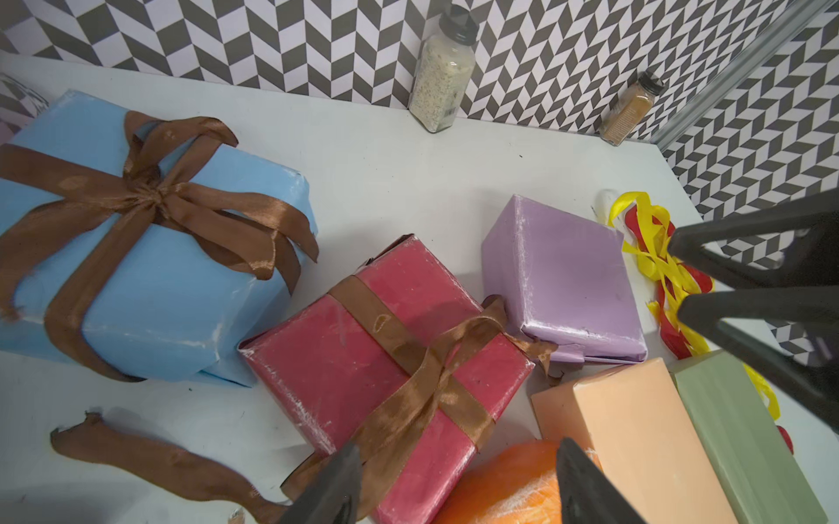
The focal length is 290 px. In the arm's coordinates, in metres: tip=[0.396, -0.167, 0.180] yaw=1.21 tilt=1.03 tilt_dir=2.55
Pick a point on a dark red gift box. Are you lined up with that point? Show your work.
Dark red gift box: pixel (344, 362)
Going straight down, the gripper lands at: (381, 444)
Offset right in the image ≈ -0.026 m
Offset up in the image ≈ 0.040 m
Image right, in the arm's axes = (cos(yaw), sin(yaw)) = (cos(1.21), sin(1.21)) = (0.353, 0.936)
Image up, in the arm's axes = (-sin(yaw), cos(yaw)) = (-0.936, 0.353)
Move = offset right * image right + offset up * image up = -0.026 * (0.353, 0.936) + 0.040 * (-0.936, 0.353) = (-0.047, -0.010) m
Target = tip + move = (0.396, -0.167) + (-0.047, -0.010) = (0.349, -0.177) m
Length of the move = sqrt((-0.047)^2 + (-0.010)^2) = 0.048 m
Lined up (within 0.02 m)? 0.048 >= 0.02, so no
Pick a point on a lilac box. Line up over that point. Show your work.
Lilac box: pixel (567, 271)
Going straight down, the gripper lands at: (381, 444)
Offset right in the image ≈ 0.162 m
Offset up in the image ≈ 0.134 m
Image right, in the arm's axes = (cos(yaw), sin(yaw)) = (cos(1.21), sin(1.21)) = (0.353, 0.936)
Image up, in the arm's axes = (-sin(yaw), cos(yaw)) = (-0.936, 0.353)
Move = offset right * image right + offset up * image up = 0.162 * (0.353, 0.936) + 0.134 * (-0.936, 0.353) = (-0.068, 0.199) m
Target = tip + move = (0.396, -0.167) + (-0.068, 0.199) = (0.328, 0.032) m
Length of the move = sqrt((-0.068)^2 + 0.199^2) = 0.210 m
Lined up already (within 0.02 m)? 0.210 >= 0.02, so no
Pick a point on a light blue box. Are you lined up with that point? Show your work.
Light blue box: pixel (182, 281)
Going straight down, the gripper lands at: (381, 444)
Offset right in the image ≈ -0.118 m
Offset up in the image ≈ 0.073 m
Image right, in the arm's axes = (cos(yaw), sin(yaw)) = (cos(1.21), sin(1.21)) = (0.353, 0.936)
Image up, in the arm's axes = (-sin(yaw), cos(yaw)) = (-0.936, 0.353)
Move = offset right * image right + offset up * image up = -0.118 * (0.353, 0.936) + 0.073 * (-0.936, 0.353) = (-0.110, -0.085) m
Target = tip + move = (0.396, -0.167) + (-0.110, -0.085) = (0.286, -0.252) m
Length of the move = sqrt((-0.110)^2 + (-0.085)^2) = 0.139 m
Lined up (within 0.02 m)? 0.139 >= 0.02, so no
